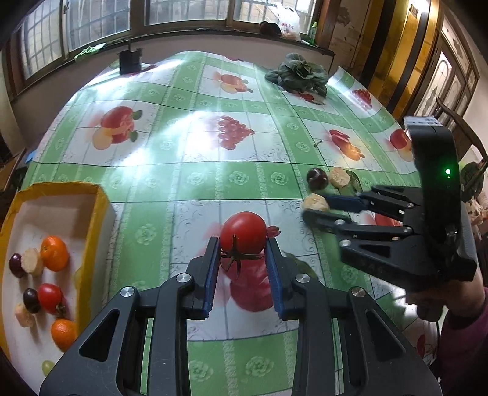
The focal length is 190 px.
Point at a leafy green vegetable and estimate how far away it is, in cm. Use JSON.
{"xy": [295, 75], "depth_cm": 40.0}
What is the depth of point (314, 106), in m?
0.391
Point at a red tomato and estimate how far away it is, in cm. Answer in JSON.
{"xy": [248, 227], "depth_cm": 11.2}
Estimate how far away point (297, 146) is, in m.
0.273
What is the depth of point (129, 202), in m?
0.183
